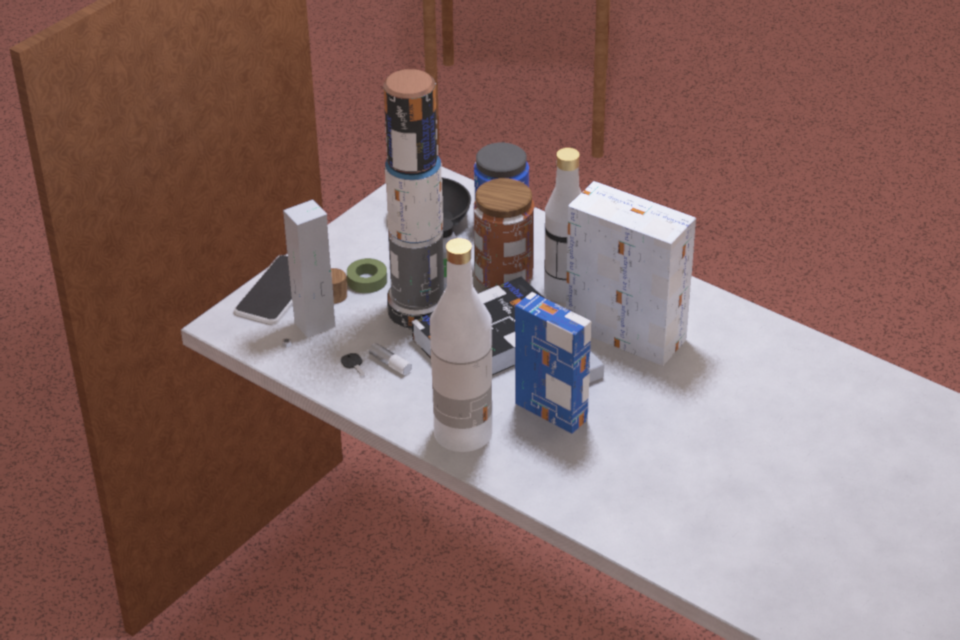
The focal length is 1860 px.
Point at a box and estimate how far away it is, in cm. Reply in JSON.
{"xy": [310, 268], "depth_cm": 249.3}
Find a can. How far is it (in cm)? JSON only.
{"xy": [414, 203], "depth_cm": 243.9}
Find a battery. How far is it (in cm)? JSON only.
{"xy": [390, 359], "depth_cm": 249.9}
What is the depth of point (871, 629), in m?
2.143
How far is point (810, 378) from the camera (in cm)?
248.4
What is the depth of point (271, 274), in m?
2.659
